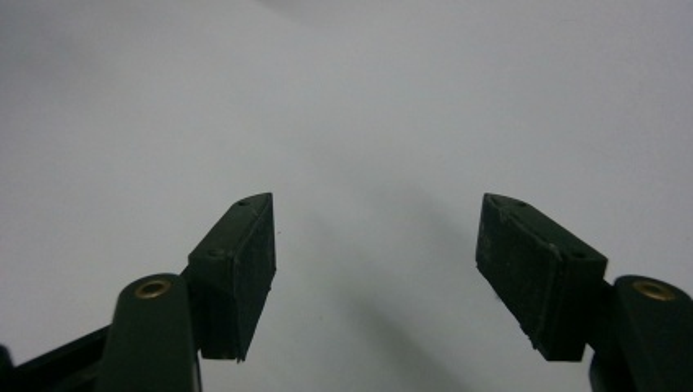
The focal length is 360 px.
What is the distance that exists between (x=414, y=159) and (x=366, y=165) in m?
0.024

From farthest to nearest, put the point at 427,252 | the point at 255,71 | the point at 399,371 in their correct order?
the point at 255,71 → the point at 427,252 → the point at 399,371

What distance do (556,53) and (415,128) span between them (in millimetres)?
103

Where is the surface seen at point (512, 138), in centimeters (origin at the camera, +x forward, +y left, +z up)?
(18.2, -8.6, 3.0)

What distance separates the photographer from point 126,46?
22.2cm

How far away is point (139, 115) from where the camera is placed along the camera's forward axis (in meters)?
0.196

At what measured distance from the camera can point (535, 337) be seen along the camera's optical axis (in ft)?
0.250

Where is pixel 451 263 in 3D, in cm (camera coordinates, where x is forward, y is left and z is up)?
(15.3, -4.6, -2.9)

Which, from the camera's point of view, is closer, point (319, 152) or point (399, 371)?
point (399, 371)

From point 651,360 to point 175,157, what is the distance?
0.191m

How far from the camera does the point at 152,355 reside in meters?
0.052

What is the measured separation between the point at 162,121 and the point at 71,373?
0.523ft

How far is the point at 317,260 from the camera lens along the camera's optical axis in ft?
0.510

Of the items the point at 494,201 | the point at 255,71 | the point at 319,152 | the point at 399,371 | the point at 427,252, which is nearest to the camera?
the point at 494,201

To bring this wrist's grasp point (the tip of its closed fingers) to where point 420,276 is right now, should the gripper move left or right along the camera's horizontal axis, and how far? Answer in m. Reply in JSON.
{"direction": "right", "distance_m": 0.023}

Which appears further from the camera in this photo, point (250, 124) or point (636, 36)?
point (636, 36)

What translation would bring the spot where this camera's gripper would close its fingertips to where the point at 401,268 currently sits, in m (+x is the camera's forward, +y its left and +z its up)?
(0.040, -0.015, -0.023)

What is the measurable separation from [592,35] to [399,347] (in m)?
0.218

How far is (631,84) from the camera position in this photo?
196mm

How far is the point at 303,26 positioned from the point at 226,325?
8.10 inches

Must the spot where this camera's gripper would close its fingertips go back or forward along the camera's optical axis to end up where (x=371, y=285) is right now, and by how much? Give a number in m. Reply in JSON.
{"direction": "forward", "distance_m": 0.037}

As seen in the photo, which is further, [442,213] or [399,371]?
[442,213]

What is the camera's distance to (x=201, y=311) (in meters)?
0.070

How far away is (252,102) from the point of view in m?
0.198

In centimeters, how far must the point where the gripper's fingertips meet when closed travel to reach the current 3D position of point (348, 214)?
5.3

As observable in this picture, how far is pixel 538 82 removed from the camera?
199mm

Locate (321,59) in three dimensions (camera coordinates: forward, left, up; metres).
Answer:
(0.212, 0.014, 0.082)
